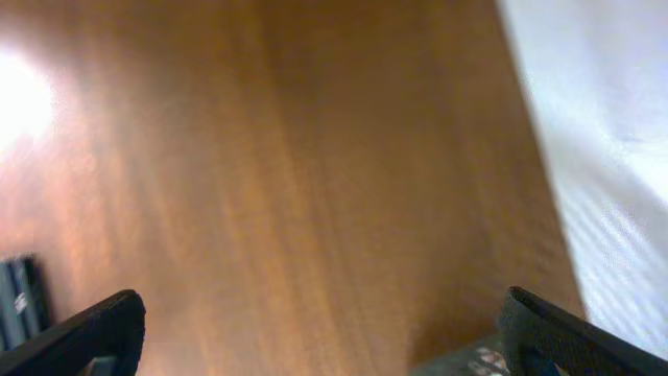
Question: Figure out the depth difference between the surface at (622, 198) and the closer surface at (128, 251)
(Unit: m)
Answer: approximately 0.072 m

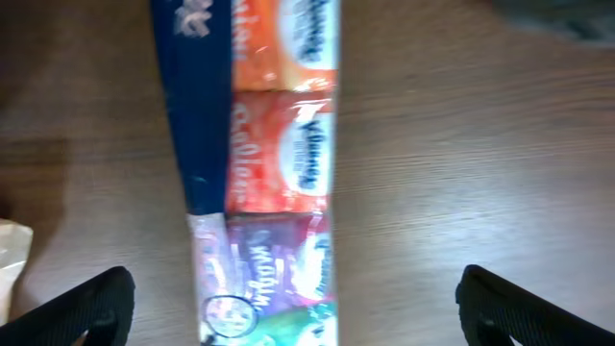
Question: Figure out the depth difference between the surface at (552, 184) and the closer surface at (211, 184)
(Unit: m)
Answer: approximately 0.104 m

